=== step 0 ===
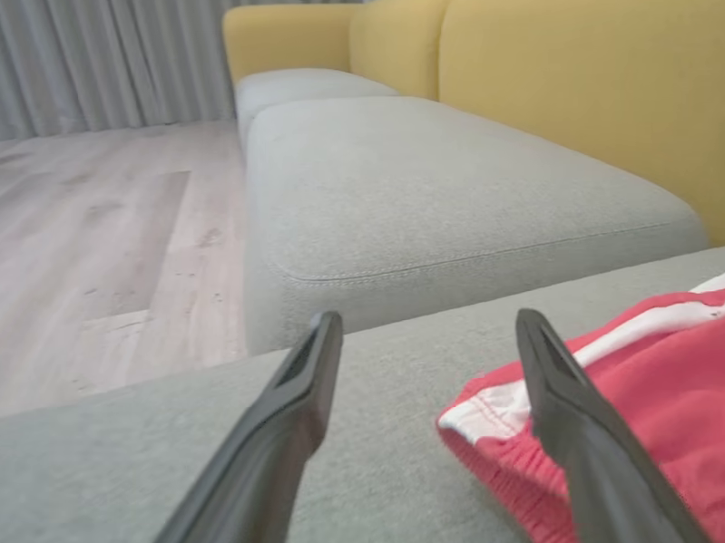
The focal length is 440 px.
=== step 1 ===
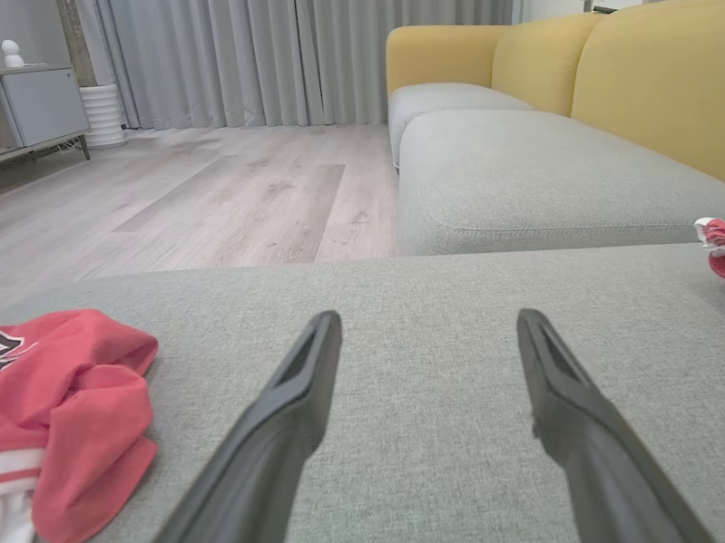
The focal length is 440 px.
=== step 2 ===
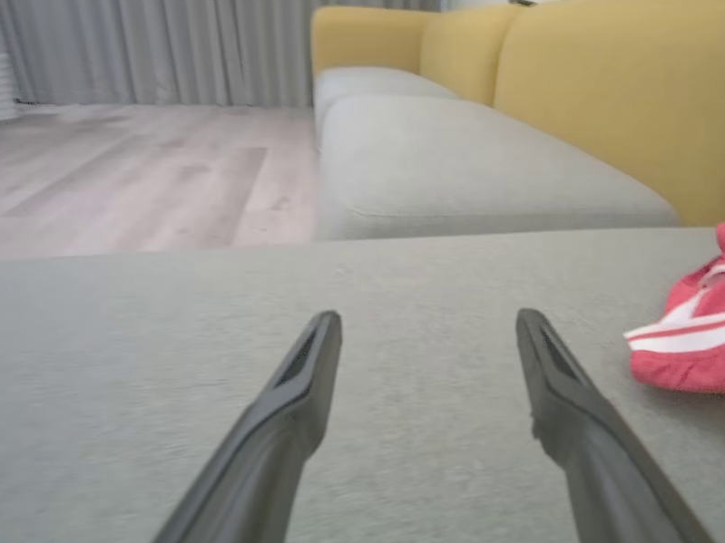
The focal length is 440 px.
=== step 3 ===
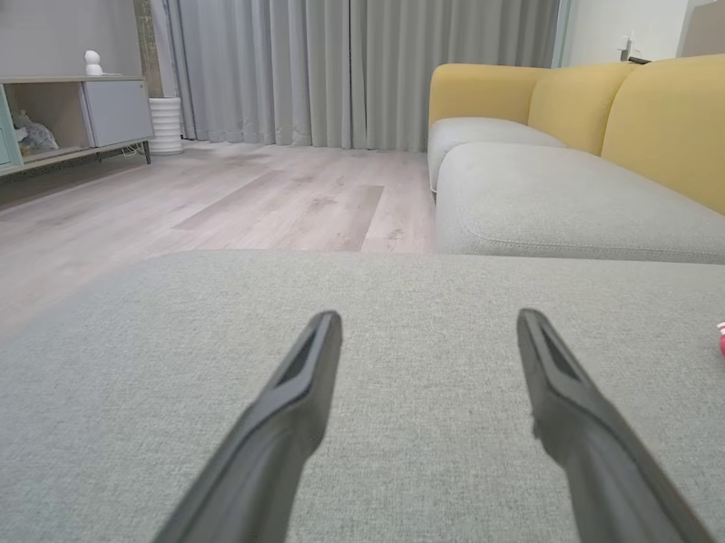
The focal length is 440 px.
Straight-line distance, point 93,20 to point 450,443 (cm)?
approx. 349 cm

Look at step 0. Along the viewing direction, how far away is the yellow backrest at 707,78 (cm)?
approx. 54 cm

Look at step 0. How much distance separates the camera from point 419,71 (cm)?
approx. 150 cm

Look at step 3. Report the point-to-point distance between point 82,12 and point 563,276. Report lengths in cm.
approx. 333 cm

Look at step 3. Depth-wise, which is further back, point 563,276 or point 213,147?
point 213,147

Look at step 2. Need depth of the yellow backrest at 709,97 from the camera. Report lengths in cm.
approx. 65 cm

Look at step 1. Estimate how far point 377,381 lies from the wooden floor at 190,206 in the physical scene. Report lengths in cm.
approx. 178 cm

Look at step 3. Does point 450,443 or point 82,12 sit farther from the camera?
point 82,12

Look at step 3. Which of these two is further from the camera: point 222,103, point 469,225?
point 222,103

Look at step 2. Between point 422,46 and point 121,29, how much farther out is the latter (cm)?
approx. 66 cm

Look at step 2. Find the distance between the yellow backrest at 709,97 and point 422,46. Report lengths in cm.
approx. 217 cm

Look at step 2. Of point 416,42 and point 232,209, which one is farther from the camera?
point 416,42

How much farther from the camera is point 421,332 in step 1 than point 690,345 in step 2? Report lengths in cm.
9 cm

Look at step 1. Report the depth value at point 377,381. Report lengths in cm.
approx. 25 cm

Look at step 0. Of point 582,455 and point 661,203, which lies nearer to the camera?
point 582,455

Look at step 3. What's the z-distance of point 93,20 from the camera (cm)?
approx. 287 cm

